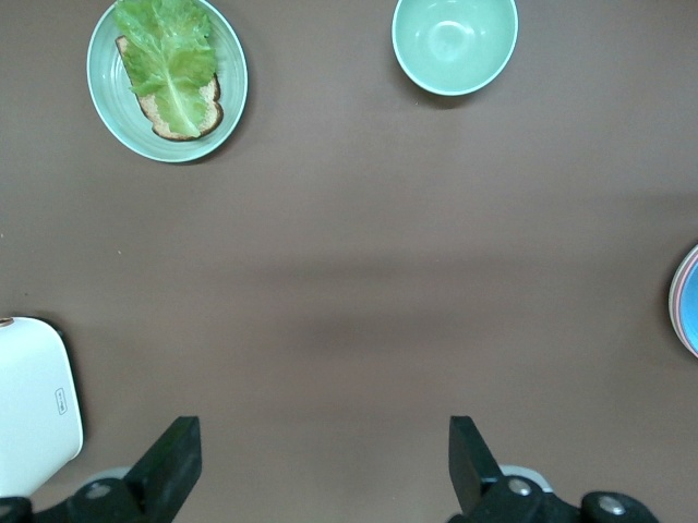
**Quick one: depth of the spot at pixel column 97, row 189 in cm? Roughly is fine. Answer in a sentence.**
The scene depth at the spot at pixel column 97, row 189 is 56 centimeters.

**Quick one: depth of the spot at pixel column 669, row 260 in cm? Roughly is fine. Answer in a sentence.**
The scene depth at the spot at pixel column 669, row 260 is 54 centimeters.

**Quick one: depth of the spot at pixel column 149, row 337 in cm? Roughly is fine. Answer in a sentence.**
The scene depth at the spot at pixel column 149, row 337 is 60 centimeters.

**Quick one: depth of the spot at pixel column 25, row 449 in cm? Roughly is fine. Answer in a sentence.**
The scene depth at the spot at pixel column 25, row 449 is 53 centimeters.

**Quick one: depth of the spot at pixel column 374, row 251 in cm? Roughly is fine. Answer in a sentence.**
The scene depth at the spot at pixel column 374, row 251 is 56 centimeters.

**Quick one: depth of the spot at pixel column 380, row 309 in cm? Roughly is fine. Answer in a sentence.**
The scene depth at the spot at pixel column 380, row 309 is 57 centimeters.

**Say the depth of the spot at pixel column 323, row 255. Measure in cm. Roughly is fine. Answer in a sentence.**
The spot at pixel column 323, row 255 appears at a camera distance of 56 centimeters.

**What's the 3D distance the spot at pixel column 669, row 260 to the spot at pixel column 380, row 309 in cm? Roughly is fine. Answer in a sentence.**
Between the spot at pixel column 669, row 260 and the spot at pixel column 380, row 309, the distance is 38 centimeters.

